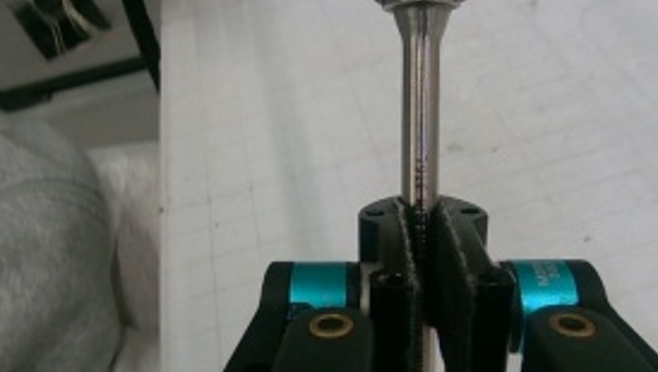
Prompt: What is the true 3D distance from point (1, 308) to point (327, 207)? Give it in cm.
Response: 16.4 cm

Prompt: Please report the distance between the lens and point (575, 109). Give it in cm.
Response: 28.2 cm

Prompt: I'm wondering how far point (474, 140) is from point (575, 109). Give it in cm.
Response: 6.0 cm

Prompt: Report the depth value at point (1, 308). Give it in cm.
Response: 25.6 cm

